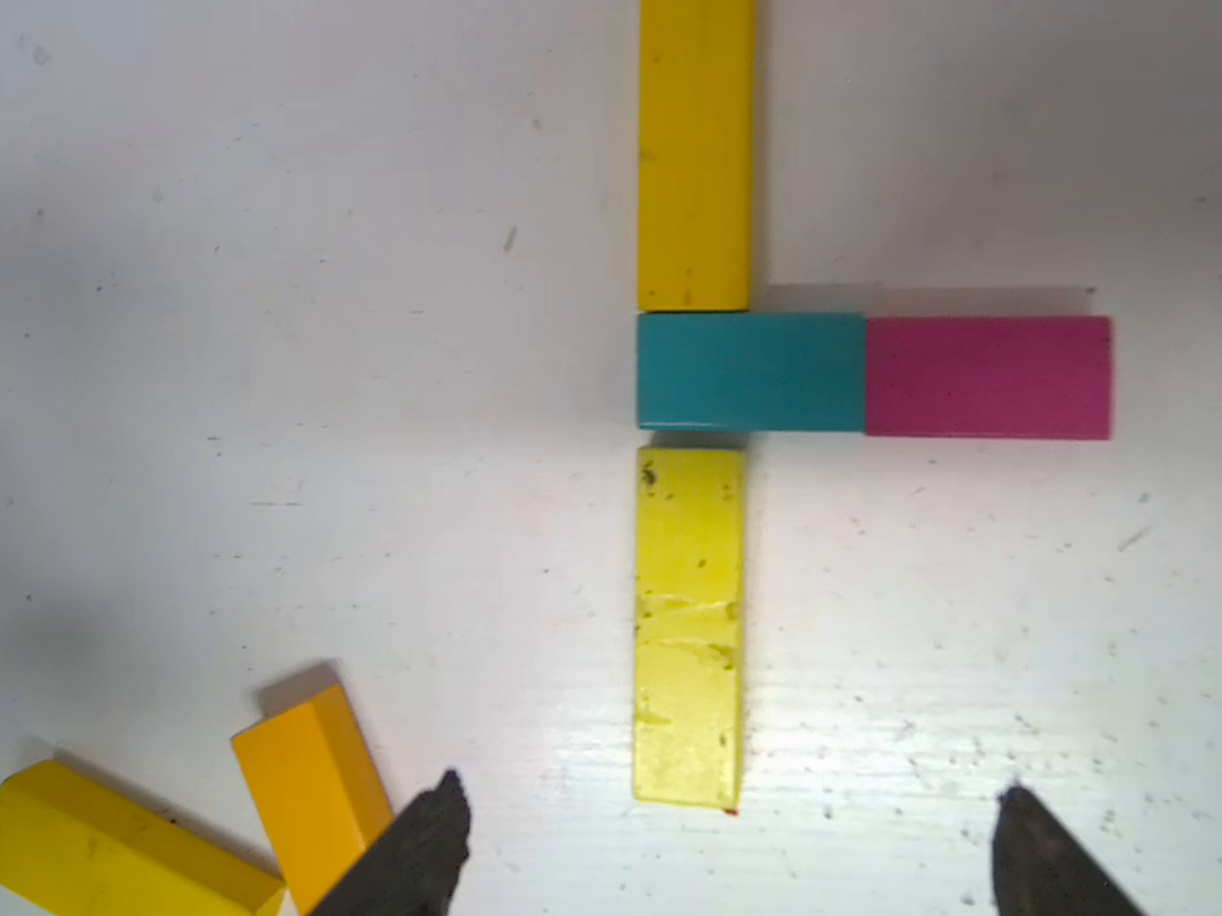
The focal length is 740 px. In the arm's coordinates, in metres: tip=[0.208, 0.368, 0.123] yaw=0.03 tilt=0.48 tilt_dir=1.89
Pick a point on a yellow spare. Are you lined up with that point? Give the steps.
Yellow spare: pixel (133, 880)
Where the gripper would land: (772, 600)
Gap right in the picture ≈ -0.189 m
Gap up in the picture ≈ -0.081 m
Picture right, in the arm's axes = (cos(yaw), sin(yaw)) = (cos(0.03), sin(0.03)) = (1.000, 0.030)
Picture up, in the arm's axes = (-sin(yaw), cos(yaw)) = (-0.030, 1.000)
Move = gap right × picture right + gap up × picture up = -0.189 × (1.000, 0.030) + (-0.081) × (-0.030, 1.000) = (-0.187, -0.087) m
Target = tip + move = (0.208, 0.368) + (-0.187, -0.087) = (0.021, 0.281) m
Length of the move = √((-0.187)² + (-0.087)²) = 0.206 m
Lined up (within 0.02 m)? 0.206 ≥ 0.02, so no
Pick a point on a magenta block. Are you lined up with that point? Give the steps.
Magenta block: pixel (988, 377)
Where the gripper would land: (772, 600)
Gap right in the picture ≈ 0.054 m
Gap up in the picture ≈ 0.058 m
Picture right, in the arm's axes = (cos(yaw), sin(yaw)) = (cos(0.03), sin(0.03)) = (1.000, 0.030)
Picture up, in the arm's axes = (-sin(yaw), cos(yaw)) = (-0.030, 1.000)
Move = gap right × picture right + gap up × picture up = 0.054 × (1.000, 0.030) + 0.058 × (-0.030, 1.000) = (0.052, 0.060) m
Target = tip + move = (0.208, 0.368) + (0.052, 0.060) = (0.260, 0.428) m
Length of the move = √(0.052² + 0.060²) = 0.079 m
Lined up (within 0.02 m)? 0.079 ≥ 0.02, so no
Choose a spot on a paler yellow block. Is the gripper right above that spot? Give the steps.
Paler yellow block: pixel (688, 627)
Where the gripper would land: (772, 600)
Gap right in the picture ≈ -0.021 m
Gap up in the picture ≈ -0.003 m
Picture right, in the arm's axes = (cos(yaw), sin(yaw)) = (cos(0.03), sin(0.03)) = (1.000, 0.030)
Picture up, in the arm's axes = (-sin(yaw), cos(yaw)) = (-0.030, 1.000)
Move = gap right × picture right + gap up × picture up = -0.021 × (1.000, 0.030) + (-0.003) × (-0.030, 1.000) = (-0.021, -0.004) m
Target = tip + move = (0.208, 0.368) + (-0.021, -0.004) = (0.187, 0.364) m
Length of the move = √((-0.021)² + (-0.004)²) = 0.021 m
Lined up (within 0.02 m)? 0.021 ≥ 0.02, so no
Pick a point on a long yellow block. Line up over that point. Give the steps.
Long yellow block: pixel (695, 128)
Where the gripper would land: (772, 600)
Gap right in the picture ≈ -0.019 m
Gap up in the picture ≈ 0.119 m
Picture right, in the arm's axes = (cos(yaw), sin(yaw)) = (cos(0.03), sin(0.03)) = (1.000, 0.030)
Picture up, in the arm's axes = (-sin(yaw), cos(yaw)) = (-0.030, 1.000)
Move = gap right × picture right + gap up × picture up = -0.019 × (1.000, 0.030) + 0.119 × (-0.030, 1.000) = (-0.023, 0.118) m
Target = tip + move = (0.208, 0.368) + (-0.023, 0.118) = (0.185, 0.486) m
Length of the move = √((-0.023)² + 0.118²) = 0.120 m
Lined up to begin with (within 0.02 m)? 0.120 ≥ 0.02, so no
